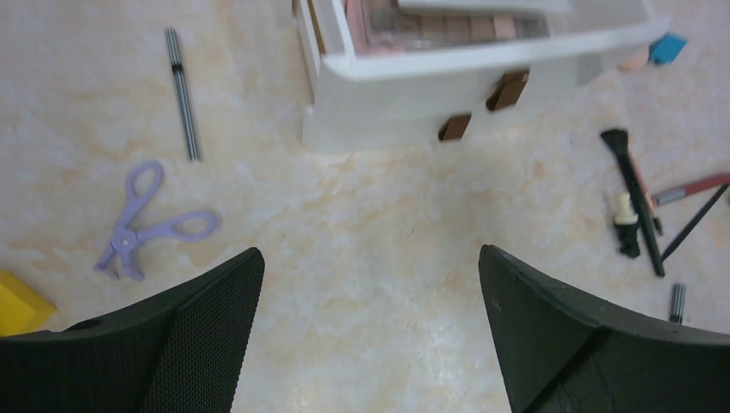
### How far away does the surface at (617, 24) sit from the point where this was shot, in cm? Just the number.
29.3

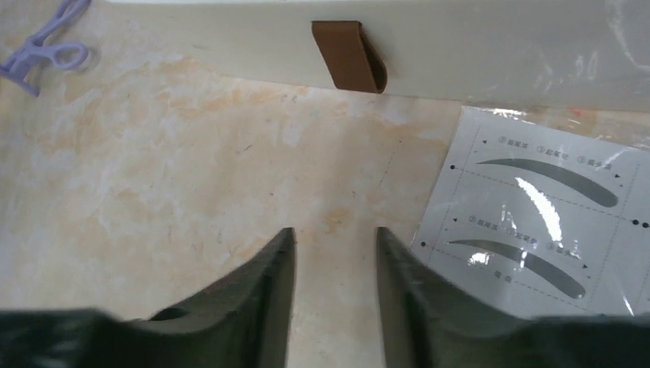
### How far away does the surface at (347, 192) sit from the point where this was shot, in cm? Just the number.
19.6

